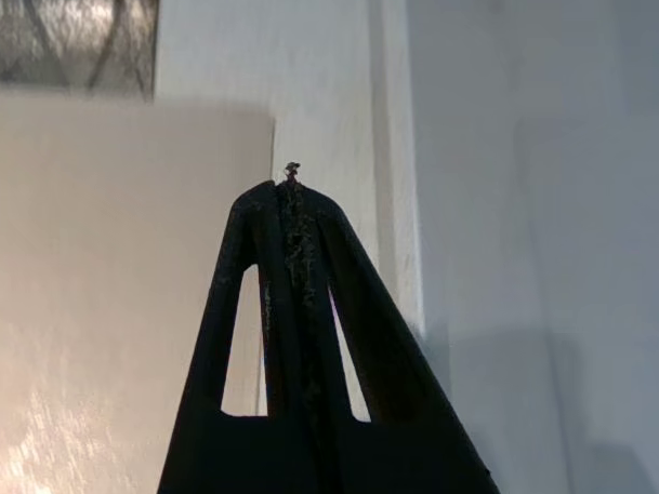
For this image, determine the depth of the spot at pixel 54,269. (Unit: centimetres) 45.9
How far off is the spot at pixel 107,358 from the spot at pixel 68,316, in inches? 1.6
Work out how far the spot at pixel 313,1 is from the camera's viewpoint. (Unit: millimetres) 551
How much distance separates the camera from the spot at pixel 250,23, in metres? 0.538
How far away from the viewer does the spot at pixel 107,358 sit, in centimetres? 44.7
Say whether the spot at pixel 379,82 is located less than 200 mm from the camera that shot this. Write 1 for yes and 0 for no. 0
